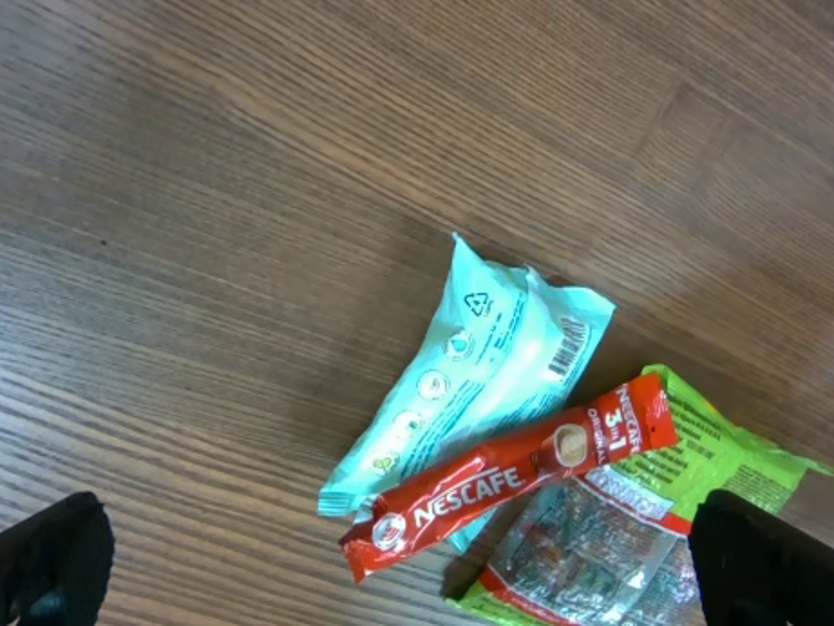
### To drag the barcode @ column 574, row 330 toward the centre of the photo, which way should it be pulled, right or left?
Left.

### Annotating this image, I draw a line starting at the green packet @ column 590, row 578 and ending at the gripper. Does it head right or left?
Left.

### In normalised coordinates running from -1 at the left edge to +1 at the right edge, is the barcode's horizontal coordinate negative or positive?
Positive.

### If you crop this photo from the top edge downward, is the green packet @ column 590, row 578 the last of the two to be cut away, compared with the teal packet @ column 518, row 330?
Yes.

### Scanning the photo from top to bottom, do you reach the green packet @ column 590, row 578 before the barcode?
No.

